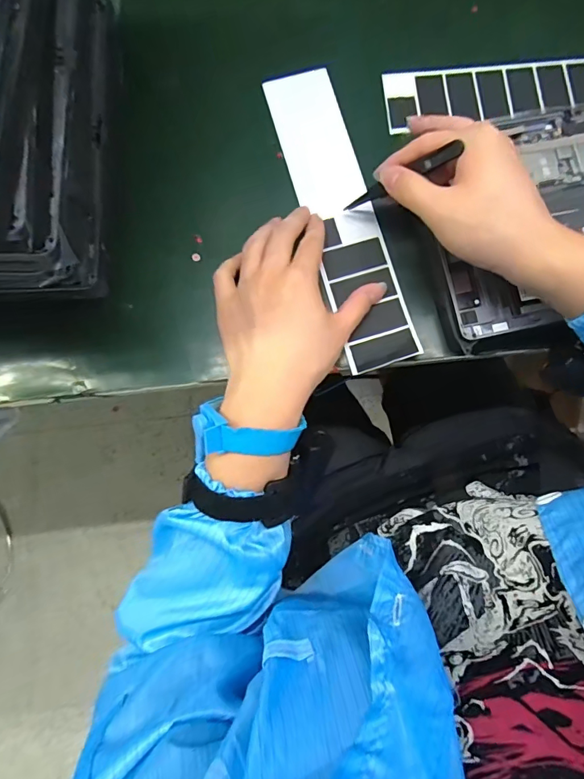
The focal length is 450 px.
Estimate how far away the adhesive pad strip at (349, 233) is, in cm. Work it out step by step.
Endpoints: (287, 76), (385, 367)
True size ≈ 25.3 cm
Size in pixels = √((385 − 287)² + (367 − 76)²) = 307 px
Depth = focal length × true size ÷ size in pixels = 450 × 25.3 ÷ 307 = 37.1 cm
